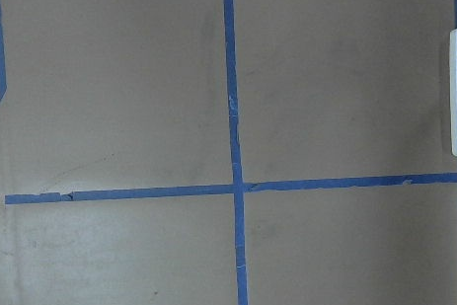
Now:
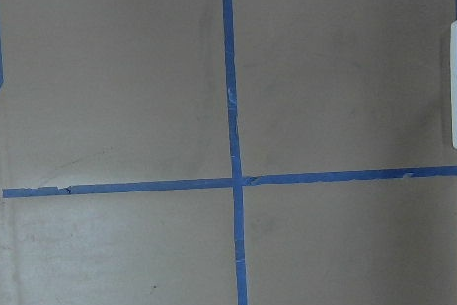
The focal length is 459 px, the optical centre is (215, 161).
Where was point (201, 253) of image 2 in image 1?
[202, 259]
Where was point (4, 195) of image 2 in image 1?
[6, 202]
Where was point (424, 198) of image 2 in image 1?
[424, 205]
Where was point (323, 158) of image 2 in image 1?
[323, 165]
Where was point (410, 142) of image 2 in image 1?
[409, 149]
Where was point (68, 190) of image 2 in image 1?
[70, 197]
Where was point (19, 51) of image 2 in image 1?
[22, 59]
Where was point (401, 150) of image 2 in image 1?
[400, 157]
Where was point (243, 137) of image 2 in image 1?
[244, 144]
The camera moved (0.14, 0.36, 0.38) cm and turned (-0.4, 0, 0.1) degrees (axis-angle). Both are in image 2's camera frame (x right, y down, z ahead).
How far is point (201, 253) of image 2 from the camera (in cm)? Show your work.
Match in image 1: (202, 259)
Lens distortion: small
Without the rotation = (202, 259) rotated by (0.4, 0, -0.1) degrees = (202, 256)
Disparity in y = 256 − 253 = 3 px, too small to triangulate
Depth ≈ 49.2 cm
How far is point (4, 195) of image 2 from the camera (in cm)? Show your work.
Match in image 1: (6, 202)
Lens distortion: small
Without the rotation = (6, 202) rotated by (0.4, 0, -0.1) degrees = (6, 199)
Disparity in y = 199 − 195 = 4 px, too small to triangulate
Depth ≈ 49.2 cm
